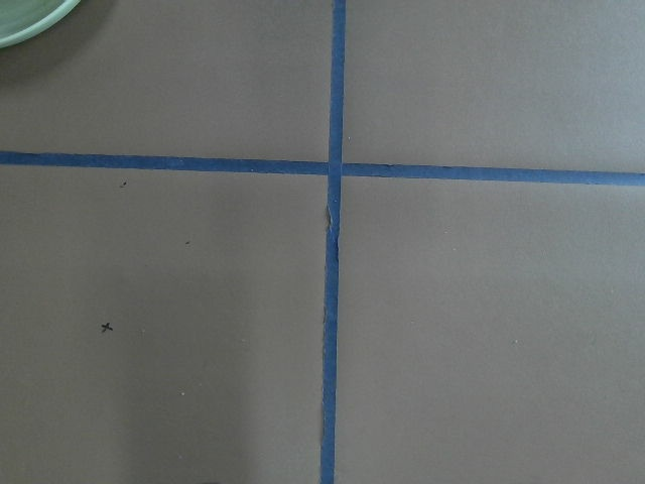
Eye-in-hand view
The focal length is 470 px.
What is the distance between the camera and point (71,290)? About 35 centimetres.
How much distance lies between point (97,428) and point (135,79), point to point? About 26 centimetres.
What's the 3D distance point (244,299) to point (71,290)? About 13 centimetres.
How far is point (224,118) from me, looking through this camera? About 36 centimetres.
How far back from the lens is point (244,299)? About 35 centimetres.
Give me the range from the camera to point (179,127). About 36 centimetres.
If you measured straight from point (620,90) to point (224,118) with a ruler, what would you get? About 32 centimetres.
